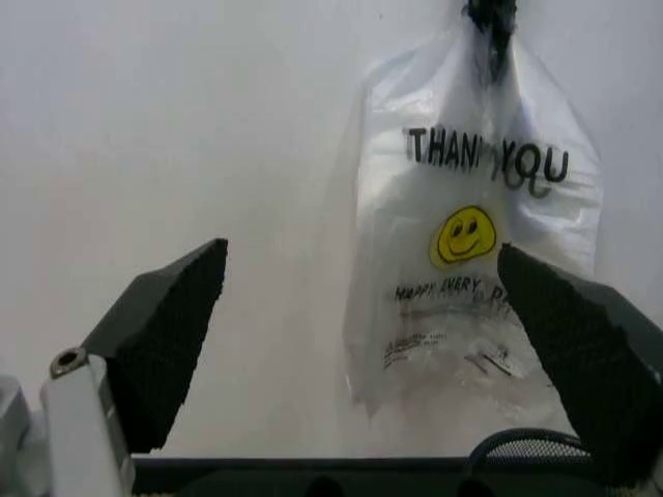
| the yellow smiley near 463,234 distance from viewpoint | 43.6 cm |
| the spot at pixel 37,100 depth from viewpoint | 37.9 cm |
| which nearer the spot at pixel 591,178 vs the spot at pixel 613,197 | the spot at pixel 591,178 |
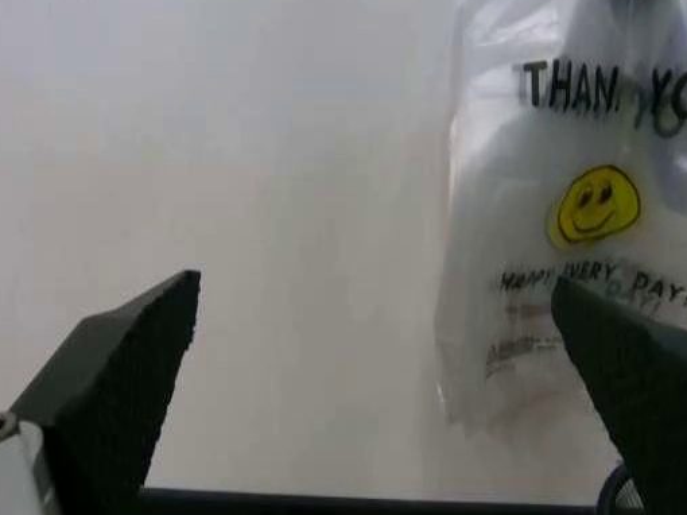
| the wall near 174,134 distance from viewpoint | 45.0 cm |
| the bag near 598,228 depth from viewpoint | 44.7 cm |
| which nearer the spot at pixel 255,70 vs the spot at pixel 325,418 | the spot at pixel 255,70 |
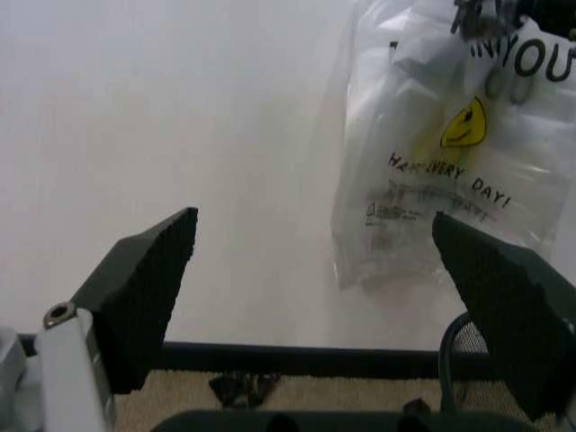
| the bag near 432,180 distance from viewpoint | 43.0 cm |
| the spot at pixel 187,296 depth from viewpoint | 52.1 cm |
| which nearer the spot at pixel 113,128 vs the spot at pixel 562,79 | the spot at pixel 562,79 |
